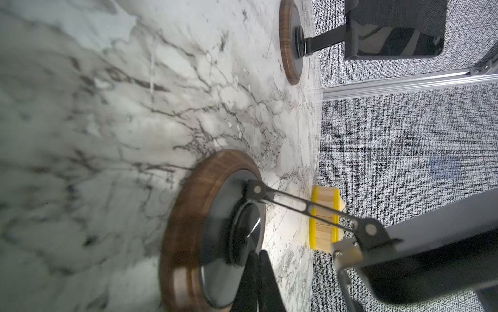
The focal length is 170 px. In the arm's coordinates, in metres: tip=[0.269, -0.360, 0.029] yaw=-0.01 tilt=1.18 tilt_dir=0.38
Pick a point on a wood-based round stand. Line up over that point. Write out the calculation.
Wood-based round stand: at (199, 274)
Going straight down, the gripper lands at: (254, 257)
Gap right in the picture ≈ -0.029 m
Gap up in the picture ≈ 0.008 m, ignoring height (the point only appears below the landing spot because of the viewpoint)
Picture right, in the arm's axes = (cos(yaw), sin(yaw)) = (cos(-0.01), sin(-0.01)) = (1.000, -0.010)
Picture up, in the arm's axes = (-sin(yaw), cos(yaw)) = (0.010, 1.000)
Move = gap right × picture right + gap up × picture up = -0.029 × (1.000, -0.010) + 0.008 × (0.010, 1.000) = (-0.029, 0.008) m
Target = tip + move = (0.269, -0.360) + (-0.029, 0.008) = (0.240, -0.352) m
Length of the move = √((-0.029)² + 0.008²) = 0.030 m
Lined up before the move (within 0.02 m)? 0.030 ≥ 0.02, so no
